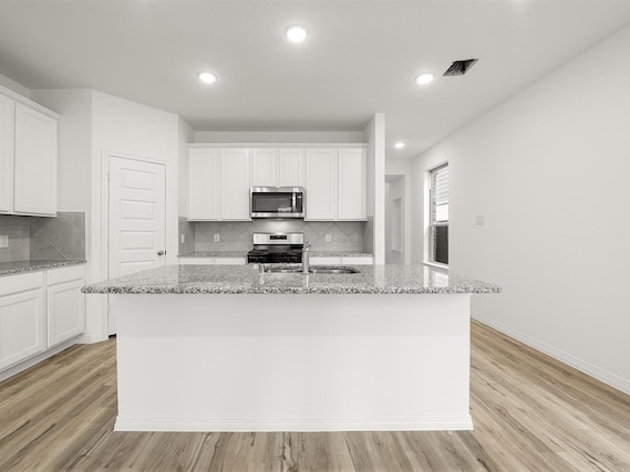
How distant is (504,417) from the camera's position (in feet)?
7.14

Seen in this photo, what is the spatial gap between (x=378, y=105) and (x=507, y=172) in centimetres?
168

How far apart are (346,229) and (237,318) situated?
321 centimetres

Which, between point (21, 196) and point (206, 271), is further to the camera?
point (21, 196)

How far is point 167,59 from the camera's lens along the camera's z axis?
114 inches

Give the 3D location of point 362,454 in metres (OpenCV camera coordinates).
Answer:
(0.24, 1.15, 1.77)

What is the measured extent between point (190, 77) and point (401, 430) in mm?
3432

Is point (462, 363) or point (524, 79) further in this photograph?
point (524, 79)

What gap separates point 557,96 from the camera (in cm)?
325

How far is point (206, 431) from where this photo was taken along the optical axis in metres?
1.92

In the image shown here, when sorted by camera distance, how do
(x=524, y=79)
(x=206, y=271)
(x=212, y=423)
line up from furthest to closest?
1. (x=524, y=79)
2. (x=206, y=271)
3. (x=212, y=423)

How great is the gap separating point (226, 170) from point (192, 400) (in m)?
3.26

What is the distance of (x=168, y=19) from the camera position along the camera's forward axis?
2.37m

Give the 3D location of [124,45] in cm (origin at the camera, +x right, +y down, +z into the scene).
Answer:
(-156, -156, 268)

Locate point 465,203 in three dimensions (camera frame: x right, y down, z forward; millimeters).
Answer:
(2148, -461, 4942)

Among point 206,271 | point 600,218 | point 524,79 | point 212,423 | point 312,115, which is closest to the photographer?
point 212,423

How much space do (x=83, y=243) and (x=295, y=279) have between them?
2766 millimetres

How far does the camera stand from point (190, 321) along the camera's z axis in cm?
194

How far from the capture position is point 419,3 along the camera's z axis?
7.43 feet

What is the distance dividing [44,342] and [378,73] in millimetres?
3900

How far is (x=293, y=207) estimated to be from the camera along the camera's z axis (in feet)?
14.8

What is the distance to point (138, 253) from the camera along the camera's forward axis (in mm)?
3788

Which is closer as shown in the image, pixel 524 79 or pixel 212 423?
pixel 212 423
